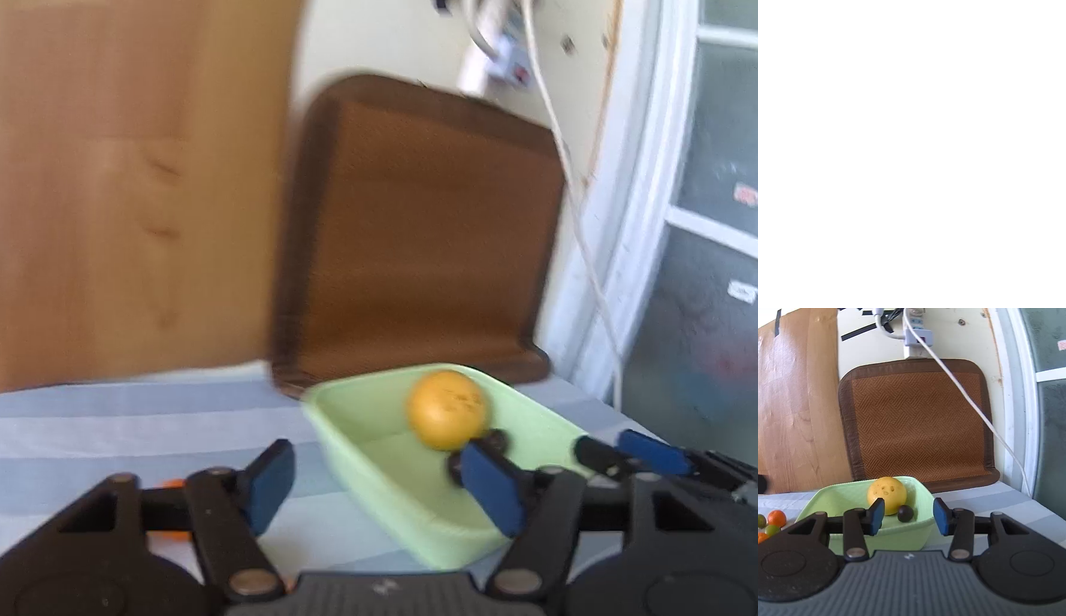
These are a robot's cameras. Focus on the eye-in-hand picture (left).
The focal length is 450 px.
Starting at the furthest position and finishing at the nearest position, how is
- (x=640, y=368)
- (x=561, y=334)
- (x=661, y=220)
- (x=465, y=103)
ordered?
(x=561, y=334)
(x=640, y=368)
(x=661, y=220)
(x=465, y=103)

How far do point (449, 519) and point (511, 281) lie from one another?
1.185 ft

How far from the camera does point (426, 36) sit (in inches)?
15.74

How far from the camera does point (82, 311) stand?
33.9 centimetres

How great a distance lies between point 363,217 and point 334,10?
0.209 metres

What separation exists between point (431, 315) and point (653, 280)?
0.318 metres

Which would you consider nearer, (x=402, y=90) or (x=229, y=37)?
(x=229, y=37)

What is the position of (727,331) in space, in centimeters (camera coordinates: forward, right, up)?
(42.6, 42.9, -1.9)

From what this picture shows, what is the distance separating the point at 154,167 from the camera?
0.331 metres

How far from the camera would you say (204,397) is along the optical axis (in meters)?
0.378

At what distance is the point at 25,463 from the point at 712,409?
713 millimetres

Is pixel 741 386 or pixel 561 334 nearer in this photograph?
pixel 741 386

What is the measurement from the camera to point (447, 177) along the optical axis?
1.461 ft

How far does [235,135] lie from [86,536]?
0.357 meters

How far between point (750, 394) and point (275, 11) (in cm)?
65.3

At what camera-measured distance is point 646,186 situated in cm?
52.5

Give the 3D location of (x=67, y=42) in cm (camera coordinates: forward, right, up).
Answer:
(25.0, -25.3, 22.5)

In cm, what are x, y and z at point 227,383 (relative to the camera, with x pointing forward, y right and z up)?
(41.0, -14.7, -7.1)

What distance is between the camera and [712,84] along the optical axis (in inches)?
16.31

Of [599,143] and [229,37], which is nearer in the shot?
[229,37]

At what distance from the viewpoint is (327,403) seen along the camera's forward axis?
1.031ft

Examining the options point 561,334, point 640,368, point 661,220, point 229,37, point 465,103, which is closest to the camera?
point 229,37

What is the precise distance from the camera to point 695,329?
469 mm
